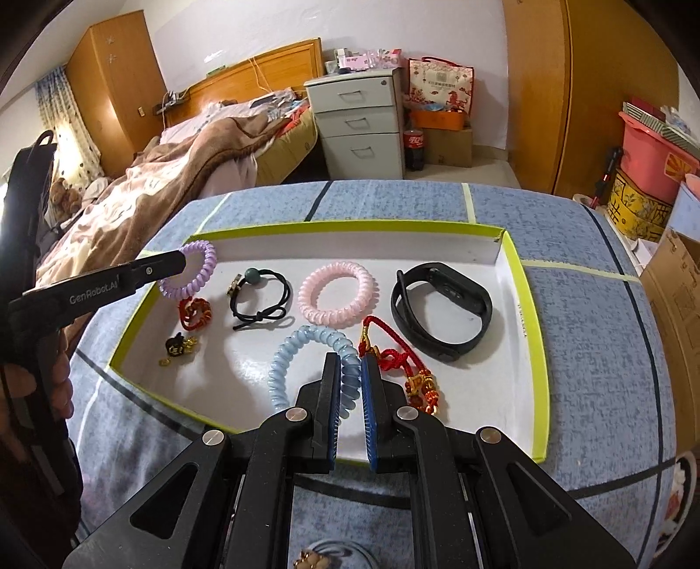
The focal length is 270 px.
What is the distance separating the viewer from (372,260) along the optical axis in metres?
0.203

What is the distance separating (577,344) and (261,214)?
31.8cm

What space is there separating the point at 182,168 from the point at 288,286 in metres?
0.898

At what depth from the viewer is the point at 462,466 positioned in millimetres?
60

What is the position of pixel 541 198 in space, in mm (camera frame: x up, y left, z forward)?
(105, -211, 224)

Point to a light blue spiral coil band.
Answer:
(285, 363)

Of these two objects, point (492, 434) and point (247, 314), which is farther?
point (247, 314)

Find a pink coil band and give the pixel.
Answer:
[337,289]

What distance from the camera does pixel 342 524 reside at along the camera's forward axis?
96 mm

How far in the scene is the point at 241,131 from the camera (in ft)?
3.054

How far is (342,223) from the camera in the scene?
19.3cm

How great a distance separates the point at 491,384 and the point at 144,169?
168.3 cm

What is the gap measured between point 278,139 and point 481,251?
1.024 metres

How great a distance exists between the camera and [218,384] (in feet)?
0.514

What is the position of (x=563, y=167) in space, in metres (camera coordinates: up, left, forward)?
(0.424, -0.720, 0.607)

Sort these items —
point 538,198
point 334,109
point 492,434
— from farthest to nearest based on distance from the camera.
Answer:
point 334,109 > point 538,198 > point 492,434

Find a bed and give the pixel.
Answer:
(174, 175)

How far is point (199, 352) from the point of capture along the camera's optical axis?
0.175 metres

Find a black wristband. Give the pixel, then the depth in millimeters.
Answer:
(441, 307), 167 millimeters

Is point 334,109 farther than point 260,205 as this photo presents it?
Yes

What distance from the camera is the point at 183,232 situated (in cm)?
30.6

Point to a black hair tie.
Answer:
(262,297)

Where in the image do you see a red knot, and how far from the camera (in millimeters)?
[194,310], 197 millimeters
